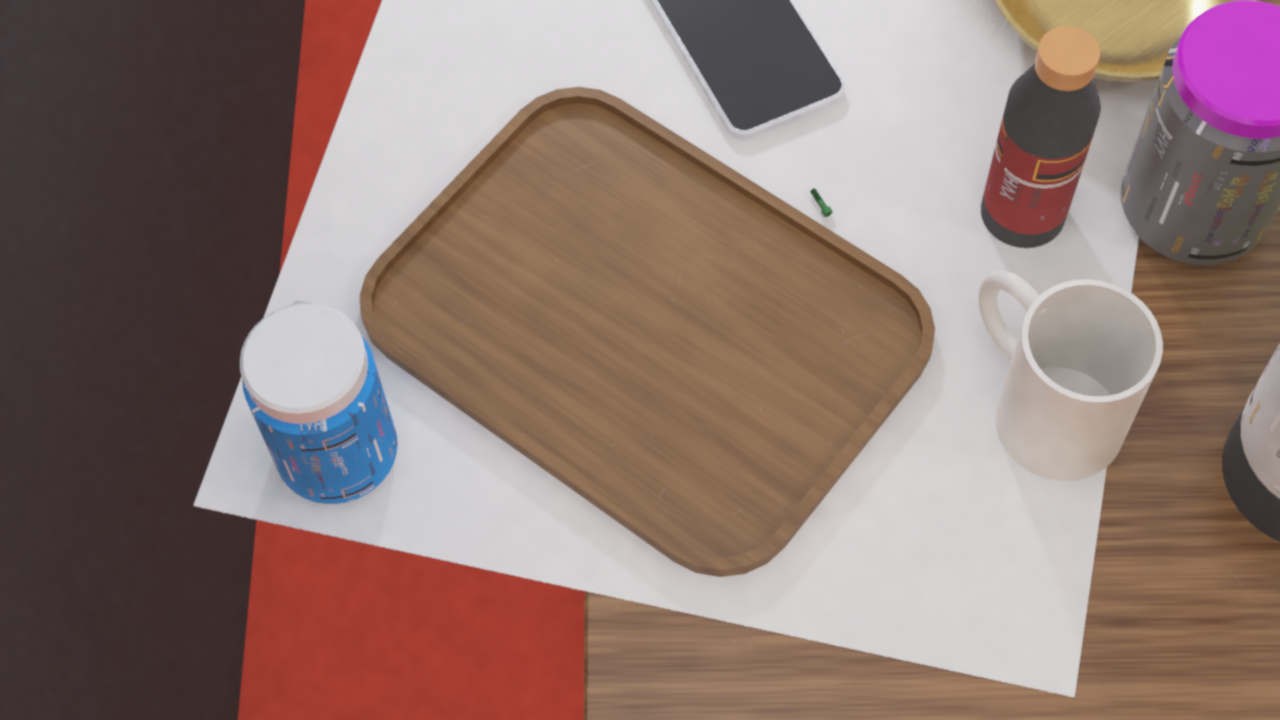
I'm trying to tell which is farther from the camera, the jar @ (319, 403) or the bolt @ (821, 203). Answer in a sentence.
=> The bolt sits farther back.
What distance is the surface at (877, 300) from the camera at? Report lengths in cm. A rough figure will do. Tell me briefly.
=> 106 cm or so.
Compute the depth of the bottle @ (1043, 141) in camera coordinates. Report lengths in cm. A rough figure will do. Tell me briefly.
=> About 99 cm from the camera.
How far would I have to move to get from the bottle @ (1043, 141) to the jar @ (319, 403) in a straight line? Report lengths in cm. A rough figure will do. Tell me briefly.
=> About 39 cm, straight-line.
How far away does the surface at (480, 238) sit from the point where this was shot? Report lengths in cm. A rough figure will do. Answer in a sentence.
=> I'd estimate 109 cm.
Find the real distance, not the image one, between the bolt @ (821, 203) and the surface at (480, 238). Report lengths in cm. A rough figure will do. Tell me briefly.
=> Around 19 cm, point to point.
